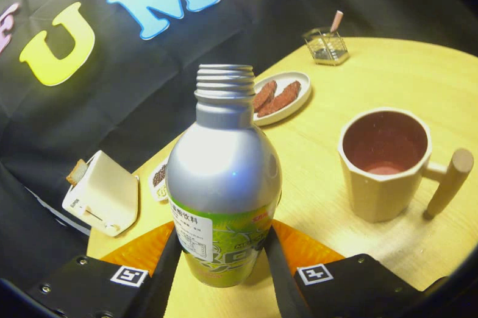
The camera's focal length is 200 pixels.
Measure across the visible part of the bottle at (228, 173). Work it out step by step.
Physical size: about 5.7 cm
Opposite edges: (166, 184), (280, 164)
Apparent size = sqrt((280 - 166)^2 + (184 - 164)^2) = 116 px
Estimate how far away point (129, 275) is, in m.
0.06
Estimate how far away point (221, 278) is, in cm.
12.0
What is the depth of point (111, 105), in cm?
55.4
